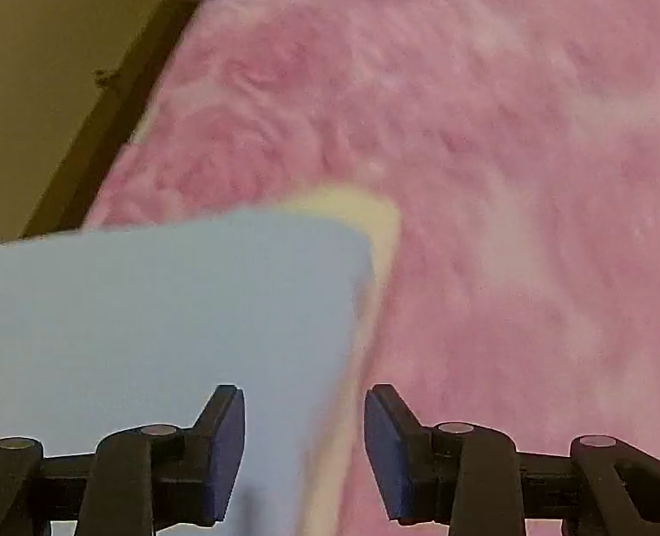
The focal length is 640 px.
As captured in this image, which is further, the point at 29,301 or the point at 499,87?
the point at 499,87

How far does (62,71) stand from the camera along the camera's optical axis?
1590 mm

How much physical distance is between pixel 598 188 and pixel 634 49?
0.480 feet

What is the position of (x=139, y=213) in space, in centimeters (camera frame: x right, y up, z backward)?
(-15.1, 4.3, -50.2)

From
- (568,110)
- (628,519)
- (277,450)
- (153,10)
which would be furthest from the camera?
(153,10)

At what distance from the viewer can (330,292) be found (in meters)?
0.313

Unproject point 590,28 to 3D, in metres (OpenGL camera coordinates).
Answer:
(0.212, 0.189, -0.469)

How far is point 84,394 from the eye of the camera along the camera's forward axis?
0.285 m

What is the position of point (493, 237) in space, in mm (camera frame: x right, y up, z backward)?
(99, 18, -386)

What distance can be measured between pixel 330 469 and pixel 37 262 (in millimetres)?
203

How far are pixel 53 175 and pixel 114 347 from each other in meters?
1.426

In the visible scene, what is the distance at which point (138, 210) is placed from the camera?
1.652 feet

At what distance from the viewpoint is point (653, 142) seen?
38.6cm

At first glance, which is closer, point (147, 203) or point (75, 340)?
point (75, 340)

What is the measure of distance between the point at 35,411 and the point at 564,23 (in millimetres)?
471

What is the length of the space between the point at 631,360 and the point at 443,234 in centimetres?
14.1

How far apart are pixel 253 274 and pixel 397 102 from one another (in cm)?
22.5

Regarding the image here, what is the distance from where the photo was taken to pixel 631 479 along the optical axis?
8.4cm

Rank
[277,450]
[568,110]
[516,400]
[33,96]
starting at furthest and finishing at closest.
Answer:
1. [33,96]
2. [568,110]
3. [516,400]
4. [277,450]

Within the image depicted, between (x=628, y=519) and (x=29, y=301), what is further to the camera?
(x=29, y=301)

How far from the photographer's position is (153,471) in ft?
0.298

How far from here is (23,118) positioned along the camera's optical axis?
1.461 metres

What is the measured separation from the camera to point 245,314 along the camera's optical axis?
0.305 meters
